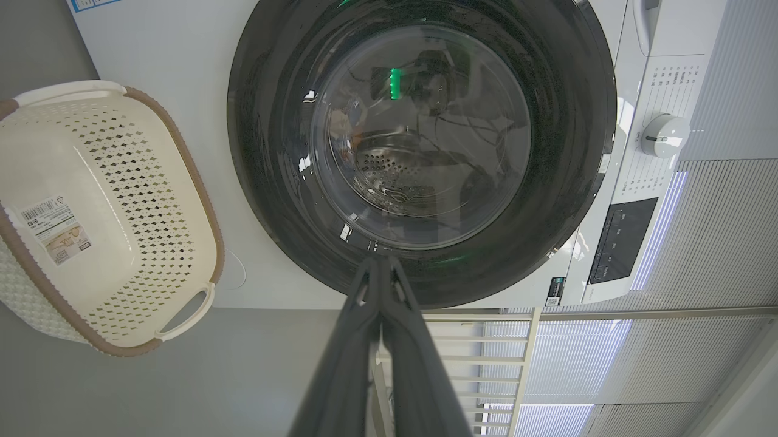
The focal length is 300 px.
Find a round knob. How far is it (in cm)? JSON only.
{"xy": [665, 134], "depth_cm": 33.8}
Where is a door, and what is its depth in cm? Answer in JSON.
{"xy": [274, 199], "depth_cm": 39.4}
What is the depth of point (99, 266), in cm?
39.2
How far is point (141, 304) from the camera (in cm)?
38.0
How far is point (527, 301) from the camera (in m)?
0.479
